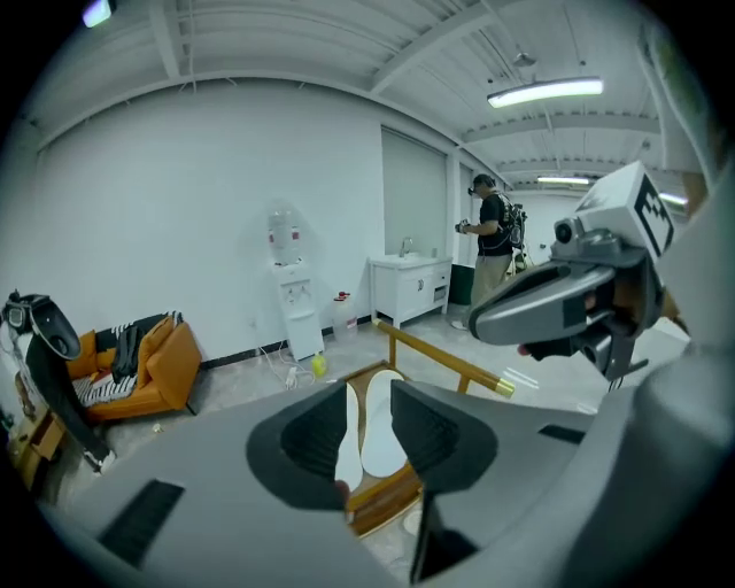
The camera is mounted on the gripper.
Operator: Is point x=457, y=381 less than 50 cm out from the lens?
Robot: No.
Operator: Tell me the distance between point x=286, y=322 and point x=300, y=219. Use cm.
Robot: 91.0 cm.
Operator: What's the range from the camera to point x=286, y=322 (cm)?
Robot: 133.0 cm.
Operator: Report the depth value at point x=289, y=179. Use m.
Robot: 1.284 m.
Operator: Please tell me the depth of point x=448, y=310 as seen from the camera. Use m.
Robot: 2.369 m.
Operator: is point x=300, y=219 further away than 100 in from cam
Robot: No.
